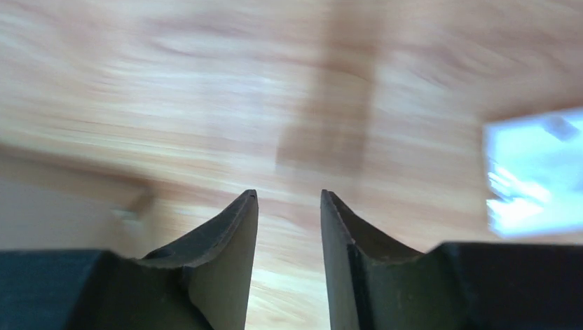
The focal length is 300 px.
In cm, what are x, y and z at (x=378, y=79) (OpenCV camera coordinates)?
(4.0, -4.0, 14.0)

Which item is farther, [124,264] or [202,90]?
[202,90]

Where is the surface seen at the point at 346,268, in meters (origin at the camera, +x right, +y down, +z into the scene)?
(0.014, 0.026, 0.075)

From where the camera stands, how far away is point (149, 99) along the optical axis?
0.163 meters

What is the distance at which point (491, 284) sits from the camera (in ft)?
0.103

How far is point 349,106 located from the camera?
14.8cm

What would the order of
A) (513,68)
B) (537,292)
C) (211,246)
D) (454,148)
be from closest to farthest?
(537,292), (211,246), (513,68), (454,148)

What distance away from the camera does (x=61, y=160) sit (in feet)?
0.635

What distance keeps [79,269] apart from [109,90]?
162 mm

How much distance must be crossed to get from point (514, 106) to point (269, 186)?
0.128 m

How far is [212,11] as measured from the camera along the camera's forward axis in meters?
0.137

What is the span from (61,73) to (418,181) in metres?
0.205

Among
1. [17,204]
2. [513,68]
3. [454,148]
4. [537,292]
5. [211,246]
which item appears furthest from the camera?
[17,204]

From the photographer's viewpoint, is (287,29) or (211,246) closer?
(211,246)

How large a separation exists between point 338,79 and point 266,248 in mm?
118

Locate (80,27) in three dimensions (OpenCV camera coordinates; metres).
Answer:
(-0.108, -0.070, 0.151)

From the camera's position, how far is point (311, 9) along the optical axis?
130 millimetres

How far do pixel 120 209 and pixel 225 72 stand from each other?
0.341 ft

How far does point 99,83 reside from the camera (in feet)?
0.536

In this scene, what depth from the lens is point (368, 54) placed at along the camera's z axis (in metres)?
0.135

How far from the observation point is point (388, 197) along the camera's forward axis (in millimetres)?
168

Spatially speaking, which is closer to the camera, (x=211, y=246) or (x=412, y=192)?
(x=211, y=246)

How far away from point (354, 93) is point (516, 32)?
0.227 feet
